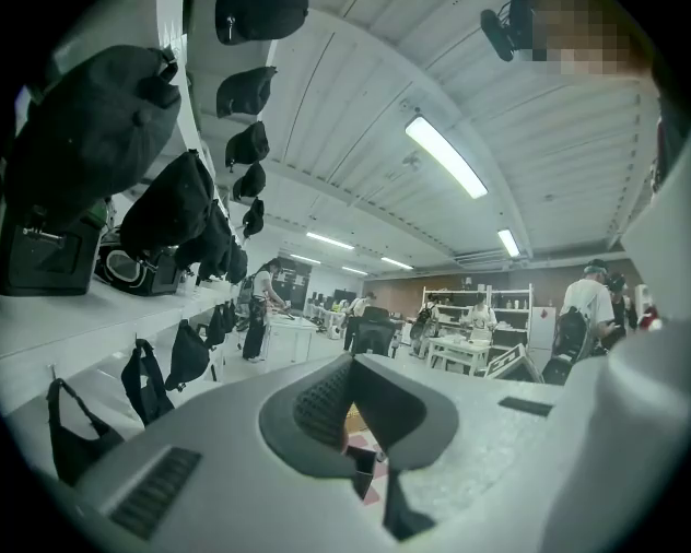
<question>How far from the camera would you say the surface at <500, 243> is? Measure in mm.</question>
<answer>2795 mm</answer>
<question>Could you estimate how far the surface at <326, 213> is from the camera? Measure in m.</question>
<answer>3.284 m</answer>
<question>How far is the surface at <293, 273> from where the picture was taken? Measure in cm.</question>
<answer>433.8 cm</answer>
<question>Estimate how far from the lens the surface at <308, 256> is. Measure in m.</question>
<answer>4.344 m</answer>
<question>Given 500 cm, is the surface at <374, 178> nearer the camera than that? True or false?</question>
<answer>true</answer>
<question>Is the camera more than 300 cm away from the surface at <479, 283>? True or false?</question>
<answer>true</answer>
